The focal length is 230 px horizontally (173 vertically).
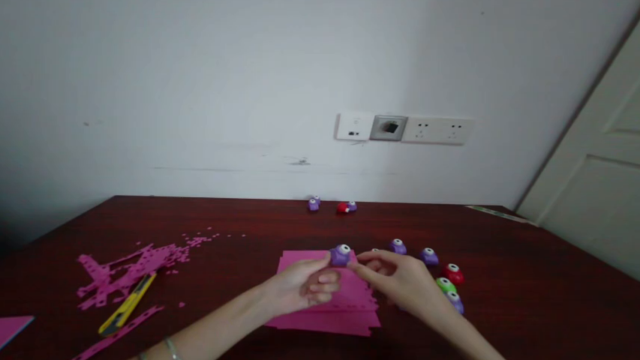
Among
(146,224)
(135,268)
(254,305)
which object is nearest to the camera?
(254,305)

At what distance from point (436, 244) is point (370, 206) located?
20.7 centimetres

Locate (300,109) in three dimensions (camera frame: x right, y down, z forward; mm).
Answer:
(-51, -241, 574)

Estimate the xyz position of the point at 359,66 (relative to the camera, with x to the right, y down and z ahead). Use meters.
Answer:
(0.093, -0.358, 0.538)

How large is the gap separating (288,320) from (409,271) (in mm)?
208

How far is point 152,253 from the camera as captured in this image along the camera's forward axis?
1.498 ft

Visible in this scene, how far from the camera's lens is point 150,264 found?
43.0cm

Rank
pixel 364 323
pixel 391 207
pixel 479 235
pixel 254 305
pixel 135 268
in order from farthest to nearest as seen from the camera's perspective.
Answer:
pixel 391 207, pixel 479 235, pixel 135 268, pixel 364 323, pixel 254 305

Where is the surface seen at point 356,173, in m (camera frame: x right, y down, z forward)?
(0.100, -0.027, 0.671)

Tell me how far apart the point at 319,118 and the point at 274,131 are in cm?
12.8

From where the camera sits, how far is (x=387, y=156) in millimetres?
644

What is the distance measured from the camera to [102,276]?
394mm

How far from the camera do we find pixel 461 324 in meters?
0.277

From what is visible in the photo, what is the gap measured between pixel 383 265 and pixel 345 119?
0.426 metres

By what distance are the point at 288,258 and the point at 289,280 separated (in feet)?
0.504

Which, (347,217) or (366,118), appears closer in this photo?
(366,118)

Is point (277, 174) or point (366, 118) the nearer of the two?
point (366, 118)

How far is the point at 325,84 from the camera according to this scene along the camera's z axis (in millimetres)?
551

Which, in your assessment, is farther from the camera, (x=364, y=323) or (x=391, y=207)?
(x=391, y=207)

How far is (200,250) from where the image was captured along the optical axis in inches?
19.18

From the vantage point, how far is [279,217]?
639 mm

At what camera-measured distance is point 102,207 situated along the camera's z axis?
2.003ft

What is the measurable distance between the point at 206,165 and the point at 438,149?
654 millimetres
